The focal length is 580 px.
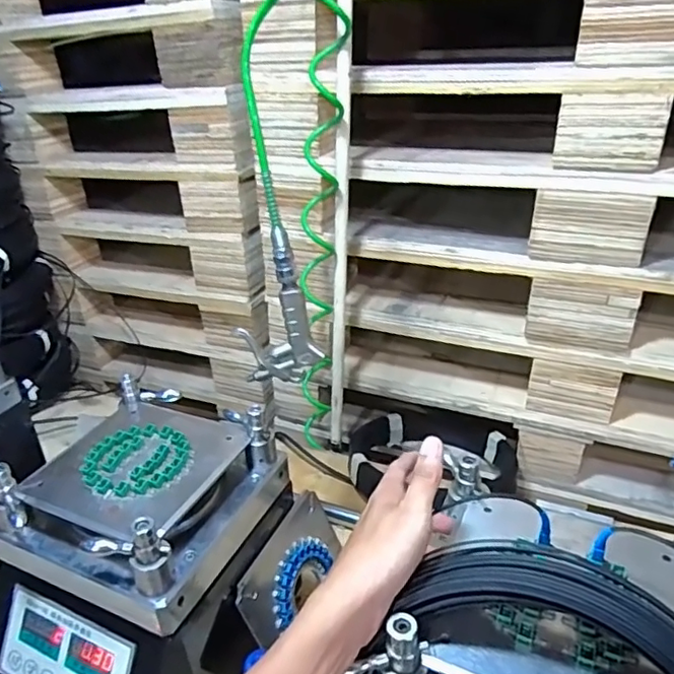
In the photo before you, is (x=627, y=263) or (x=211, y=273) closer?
(x=627, y=263)

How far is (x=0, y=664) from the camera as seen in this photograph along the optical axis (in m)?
0.53

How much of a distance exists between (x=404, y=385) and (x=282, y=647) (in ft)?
2.33

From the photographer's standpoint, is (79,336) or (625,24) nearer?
(625,24)

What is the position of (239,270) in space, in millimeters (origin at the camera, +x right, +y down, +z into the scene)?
(-180, -120, 1049)

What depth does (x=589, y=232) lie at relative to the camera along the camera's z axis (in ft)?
2.57

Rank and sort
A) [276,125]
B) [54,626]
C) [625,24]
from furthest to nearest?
1. [276,125]
2. [625,24]
3. [54,626]

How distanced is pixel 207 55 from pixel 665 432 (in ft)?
2.94

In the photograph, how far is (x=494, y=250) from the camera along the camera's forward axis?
83.8 centimetres

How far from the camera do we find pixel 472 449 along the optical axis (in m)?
0.99

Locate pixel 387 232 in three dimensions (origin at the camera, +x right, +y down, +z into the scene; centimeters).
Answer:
(8.0, -16.8, 95.2)

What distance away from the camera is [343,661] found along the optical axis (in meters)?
0.34

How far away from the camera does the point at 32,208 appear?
1.16 metres

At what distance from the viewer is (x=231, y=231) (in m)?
1.02

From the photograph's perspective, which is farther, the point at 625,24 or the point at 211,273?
the point at 211,273

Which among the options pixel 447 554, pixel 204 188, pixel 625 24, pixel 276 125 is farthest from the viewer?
pixel 204 188

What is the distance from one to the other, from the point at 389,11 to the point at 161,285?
735 mm

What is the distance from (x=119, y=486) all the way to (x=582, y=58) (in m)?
0.70

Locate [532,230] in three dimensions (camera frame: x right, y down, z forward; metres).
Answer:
(0.268, -0.146, 0.819)

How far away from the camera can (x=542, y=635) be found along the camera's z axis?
1.280 feet

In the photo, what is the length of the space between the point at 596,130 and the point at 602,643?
0.58 metres

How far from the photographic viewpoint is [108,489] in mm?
527

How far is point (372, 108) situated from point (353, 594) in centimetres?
111.2
